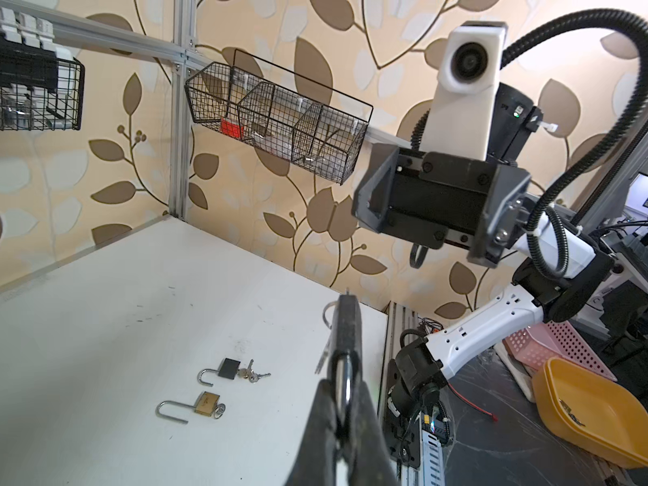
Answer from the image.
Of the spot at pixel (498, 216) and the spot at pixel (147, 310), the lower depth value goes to the spot at pixel (498, 216).
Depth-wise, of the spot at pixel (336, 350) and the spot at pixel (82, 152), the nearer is the spot at pixel (336, 350).
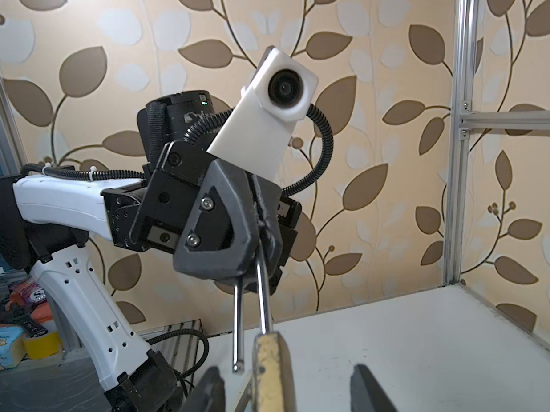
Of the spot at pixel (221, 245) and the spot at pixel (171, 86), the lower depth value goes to the spot at pixel (221, 245).
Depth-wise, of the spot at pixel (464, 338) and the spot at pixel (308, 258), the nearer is the spot at pixel (464, 338).
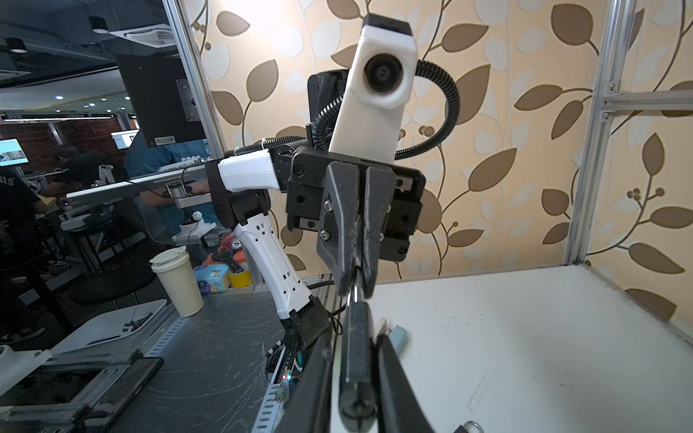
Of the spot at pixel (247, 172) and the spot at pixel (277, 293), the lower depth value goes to the spot at pixel (247, 172).
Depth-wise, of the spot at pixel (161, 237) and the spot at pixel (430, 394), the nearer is the spot at pixel (430, 394).
